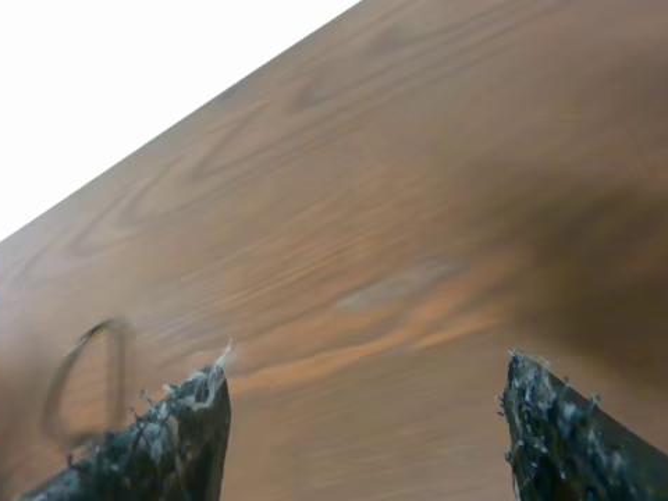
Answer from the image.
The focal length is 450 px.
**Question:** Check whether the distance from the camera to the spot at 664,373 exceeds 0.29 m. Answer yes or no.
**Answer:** No.

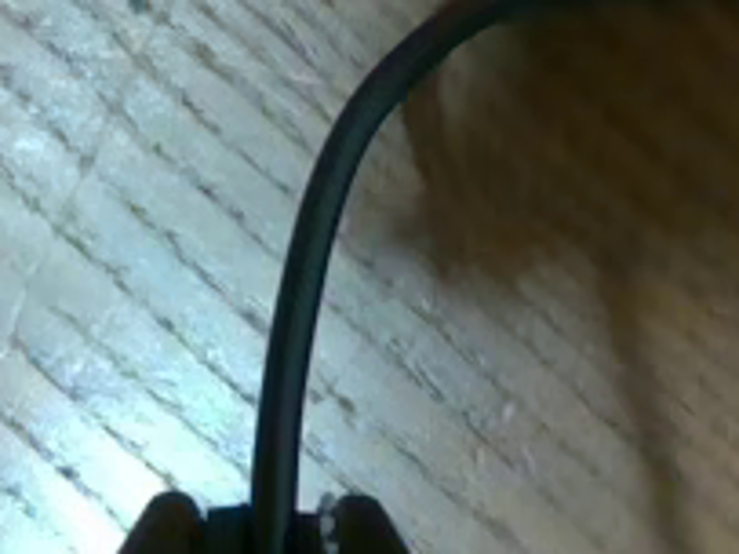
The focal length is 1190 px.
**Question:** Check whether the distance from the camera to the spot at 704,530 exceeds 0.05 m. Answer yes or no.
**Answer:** Yes.

